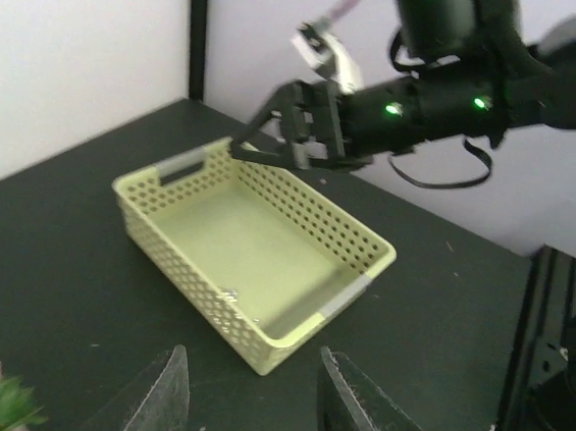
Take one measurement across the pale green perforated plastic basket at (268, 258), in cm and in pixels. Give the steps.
Physical size ≈ 21.7 cm
Edges: (180, 290), (300, 180)
Size in the image = √((300 − 180)² + (290 − 180)²) = 163 px
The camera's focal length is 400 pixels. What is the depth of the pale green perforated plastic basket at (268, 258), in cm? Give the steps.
Depth = focal length × physical size / size in the image = 400 × 21.7 / 163 = 53.3 cm
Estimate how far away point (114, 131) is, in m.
0.726
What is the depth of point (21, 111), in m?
0.596
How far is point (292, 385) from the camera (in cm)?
42.2
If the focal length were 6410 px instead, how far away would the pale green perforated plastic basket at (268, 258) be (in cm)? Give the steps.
Depth = focal length × physical size / size in the image = 6410 × 21.7 / 163 = 853.4 cm
